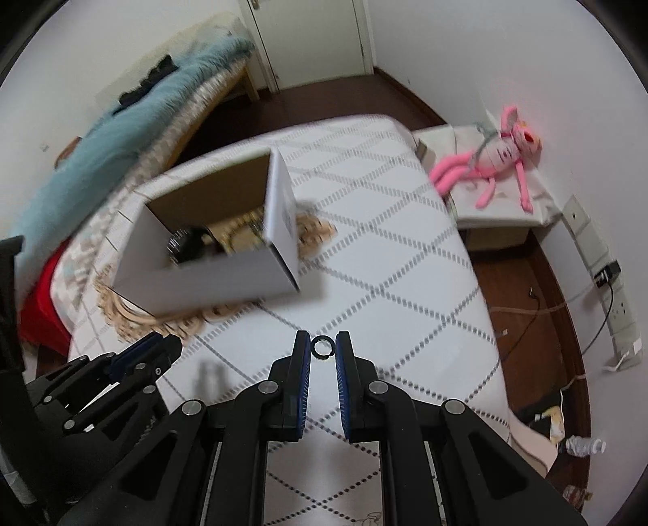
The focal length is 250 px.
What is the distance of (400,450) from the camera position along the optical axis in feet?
0.161

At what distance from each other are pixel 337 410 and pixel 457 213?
0.525 m

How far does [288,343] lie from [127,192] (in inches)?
22.82

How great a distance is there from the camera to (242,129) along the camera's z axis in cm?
140.9

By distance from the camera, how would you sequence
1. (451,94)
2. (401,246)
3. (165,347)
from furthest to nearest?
(451,94) > (401,246) > (165,347)

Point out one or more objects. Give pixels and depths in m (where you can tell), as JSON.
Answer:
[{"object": "power strip", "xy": [616, 307]}, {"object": "pink plush toy", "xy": [494, 157], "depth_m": 0.509}]

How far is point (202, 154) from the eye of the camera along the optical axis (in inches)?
52.98

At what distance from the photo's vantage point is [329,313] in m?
0.200

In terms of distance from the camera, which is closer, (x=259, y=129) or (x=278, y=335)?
(x=278, y=335)

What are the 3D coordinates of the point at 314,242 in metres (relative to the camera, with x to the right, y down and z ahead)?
(-0.007, -0.031, 0.238)

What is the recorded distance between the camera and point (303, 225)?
0.827 feet

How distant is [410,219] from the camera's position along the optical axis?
0.753 feet

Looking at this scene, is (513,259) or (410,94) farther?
(410,94)

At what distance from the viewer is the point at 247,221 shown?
26.2 cm

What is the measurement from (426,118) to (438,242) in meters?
1.332

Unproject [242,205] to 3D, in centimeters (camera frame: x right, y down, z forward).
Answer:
(-9.1, -7.9, 26.7)

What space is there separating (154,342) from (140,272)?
0.133m

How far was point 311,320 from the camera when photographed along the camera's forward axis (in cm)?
19.9
